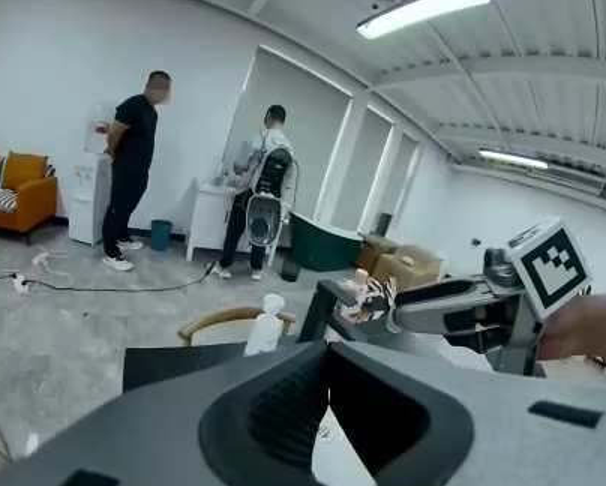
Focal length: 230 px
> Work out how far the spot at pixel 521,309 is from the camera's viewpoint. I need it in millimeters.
About 136 millimeters
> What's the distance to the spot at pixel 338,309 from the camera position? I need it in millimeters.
About 506 millimeters
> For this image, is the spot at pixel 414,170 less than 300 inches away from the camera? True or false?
True
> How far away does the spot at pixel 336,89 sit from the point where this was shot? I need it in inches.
About 108.4 inches
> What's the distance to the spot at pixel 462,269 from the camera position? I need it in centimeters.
About 411.0 centimeters
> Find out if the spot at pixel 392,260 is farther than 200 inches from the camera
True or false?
False
